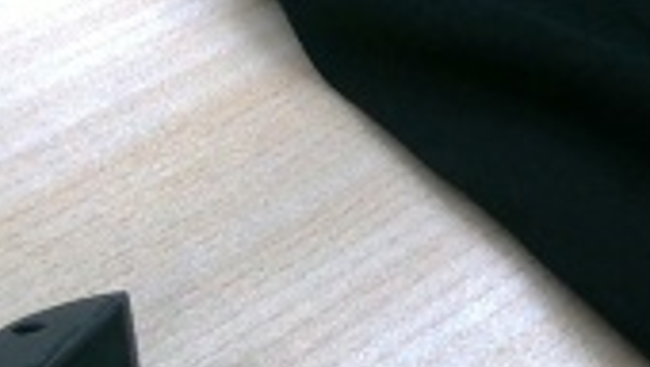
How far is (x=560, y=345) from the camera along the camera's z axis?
101mm

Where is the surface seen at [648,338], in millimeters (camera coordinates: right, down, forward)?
(36, 17, 87)

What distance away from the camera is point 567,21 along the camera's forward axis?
10.8 cm

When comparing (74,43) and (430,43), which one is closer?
(430,43)

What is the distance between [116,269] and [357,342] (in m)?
0.04

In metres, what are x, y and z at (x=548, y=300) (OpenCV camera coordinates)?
(0.028, 0.014, 0.099)

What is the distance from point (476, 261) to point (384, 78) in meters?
0.03

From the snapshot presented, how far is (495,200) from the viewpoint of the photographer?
0.10m

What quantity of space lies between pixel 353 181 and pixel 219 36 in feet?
0.12

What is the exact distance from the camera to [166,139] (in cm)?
12.9

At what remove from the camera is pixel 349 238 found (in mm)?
116

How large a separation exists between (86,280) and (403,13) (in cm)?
5.5

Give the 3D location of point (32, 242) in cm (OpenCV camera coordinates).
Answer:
(-3.9, 0.9, 12.2)

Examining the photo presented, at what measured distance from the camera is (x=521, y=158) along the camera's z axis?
0.10 m

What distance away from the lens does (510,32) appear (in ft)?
0.34

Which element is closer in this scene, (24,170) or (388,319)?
(388,319)

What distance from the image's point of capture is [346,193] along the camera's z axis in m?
0.12

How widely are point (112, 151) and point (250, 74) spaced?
0.077 ft

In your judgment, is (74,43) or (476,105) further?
(74,43)

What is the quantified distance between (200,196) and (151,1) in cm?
4.0

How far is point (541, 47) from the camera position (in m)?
0.10
